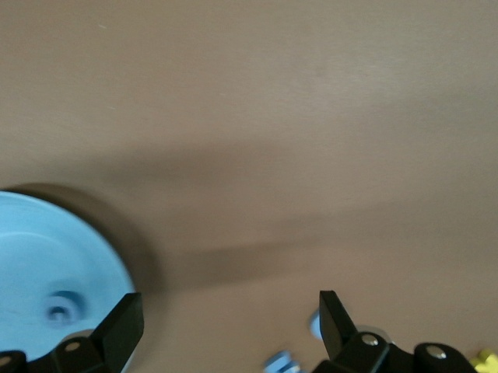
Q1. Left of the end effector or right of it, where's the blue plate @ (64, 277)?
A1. left

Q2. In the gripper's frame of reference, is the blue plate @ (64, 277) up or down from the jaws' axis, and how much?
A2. 2.5 cm down

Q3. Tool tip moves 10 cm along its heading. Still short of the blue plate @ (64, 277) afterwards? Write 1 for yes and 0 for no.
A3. 0

